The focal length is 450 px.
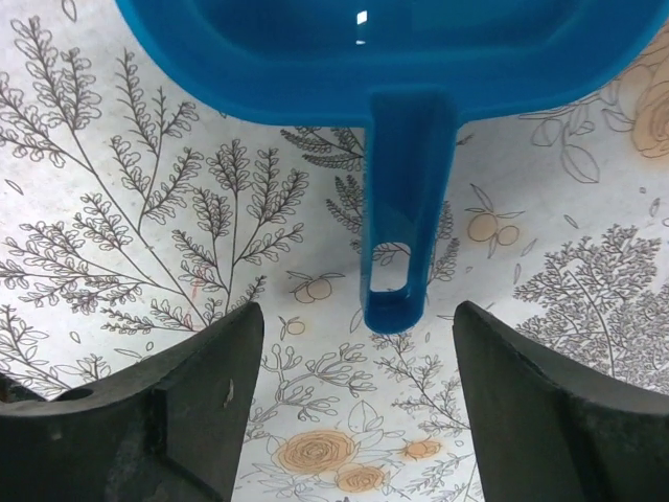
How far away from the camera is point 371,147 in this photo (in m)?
0.115

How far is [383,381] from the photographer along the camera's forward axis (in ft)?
0.644

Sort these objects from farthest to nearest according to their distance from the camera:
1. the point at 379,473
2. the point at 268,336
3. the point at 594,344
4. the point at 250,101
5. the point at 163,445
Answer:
the point at 379,473 > the point at 594,344 > the point at 268,336 > the point at 250,101 > the point at 163,445

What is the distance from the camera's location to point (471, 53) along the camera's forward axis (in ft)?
0.377

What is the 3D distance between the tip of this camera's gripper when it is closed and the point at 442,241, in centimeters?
3.8

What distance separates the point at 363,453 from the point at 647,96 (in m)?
0.197

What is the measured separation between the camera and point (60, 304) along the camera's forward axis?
15.1cm

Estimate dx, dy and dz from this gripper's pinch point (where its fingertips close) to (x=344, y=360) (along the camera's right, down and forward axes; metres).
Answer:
(-0.003, 0.025, 0.036)

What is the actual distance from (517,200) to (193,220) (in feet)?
0.341

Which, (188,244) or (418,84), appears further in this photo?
(188,244)

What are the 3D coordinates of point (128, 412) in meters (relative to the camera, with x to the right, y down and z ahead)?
(-0.030, 0.023, 0.066)

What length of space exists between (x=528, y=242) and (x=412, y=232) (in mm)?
47

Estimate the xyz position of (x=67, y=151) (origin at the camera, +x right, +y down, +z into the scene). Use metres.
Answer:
(-0.070, -0.026, 0.122)

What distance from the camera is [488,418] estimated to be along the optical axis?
106 mm

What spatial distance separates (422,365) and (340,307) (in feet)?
0.174

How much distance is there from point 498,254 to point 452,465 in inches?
5.93

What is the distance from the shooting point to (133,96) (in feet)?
0.379

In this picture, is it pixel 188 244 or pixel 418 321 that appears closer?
pixel 188 244

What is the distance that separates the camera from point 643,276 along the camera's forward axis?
0.580 ft

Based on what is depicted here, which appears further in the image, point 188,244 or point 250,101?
point 188,244

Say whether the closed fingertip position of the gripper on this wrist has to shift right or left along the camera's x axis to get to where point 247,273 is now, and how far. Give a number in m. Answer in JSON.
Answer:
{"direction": "left", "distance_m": 0.036}

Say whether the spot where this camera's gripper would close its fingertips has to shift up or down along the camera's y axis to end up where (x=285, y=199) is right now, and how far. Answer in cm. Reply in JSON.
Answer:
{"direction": "up", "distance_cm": 3.6}

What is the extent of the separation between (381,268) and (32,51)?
112 millimetres

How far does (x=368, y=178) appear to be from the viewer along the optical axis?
4.96 inches

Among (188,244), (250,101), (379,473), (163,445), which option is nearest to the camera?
(163,445)

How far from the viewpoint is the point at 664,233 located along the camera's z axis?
6.45 inches

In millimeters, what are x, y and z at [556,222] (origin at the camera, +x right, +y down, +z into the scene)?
(78, -10, 155)
